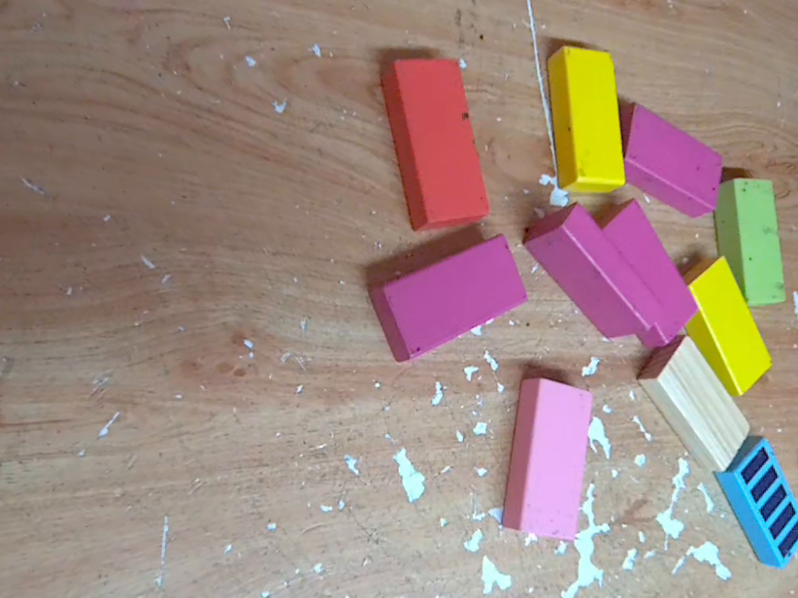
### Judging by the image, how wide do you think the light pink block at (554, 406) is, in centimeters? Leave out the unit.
3.2

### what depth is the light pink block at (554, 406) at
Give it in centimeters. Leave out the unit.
27.2

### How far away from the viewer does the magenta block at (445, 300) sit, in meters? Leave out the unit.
0.252

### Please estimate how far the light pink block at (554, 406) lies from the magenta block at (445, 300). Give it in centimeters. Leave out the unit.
6.4

